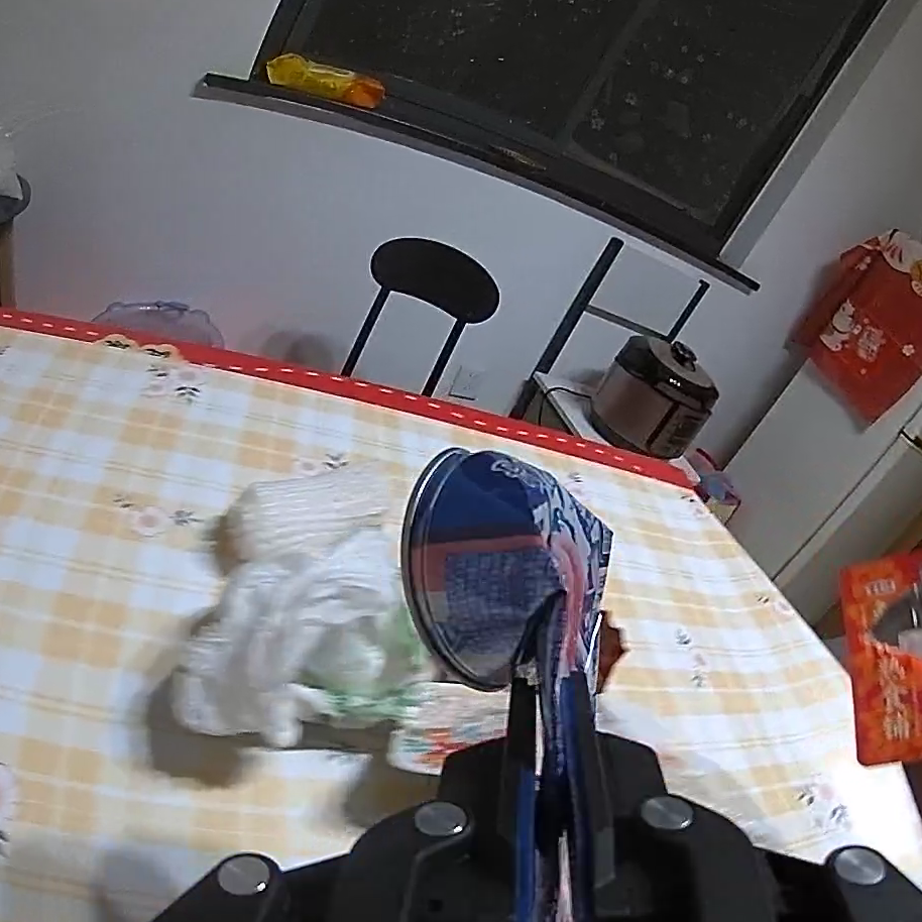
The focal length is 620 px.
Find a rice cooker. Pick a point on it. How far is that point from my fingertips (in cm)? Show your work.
Where the fingertips would meet: at (543, 706), depth: about 13.1 cm
Rice cooker: at (652, 405), depth: about 142.5 cm
Forward = object depth - fingertip depth = 142.5 - 13.1 = 129.4 cm
Right of the fingertips: about 25.3 cm
Down from the fingertips: about -36.2 cm
Total distance = sqrt(forward^2 + right^2 + down^2) = sqrt(129.4^2 + 25.3^2 + (-36.2)^2) = 136.7 cm
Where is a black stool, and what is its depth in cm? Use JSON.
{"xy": [433, 272], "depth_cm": 101.9}
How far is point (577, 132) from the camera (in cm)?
130.7
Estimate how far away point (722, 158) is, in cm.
150.0
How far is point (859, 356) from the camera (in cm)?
164.3
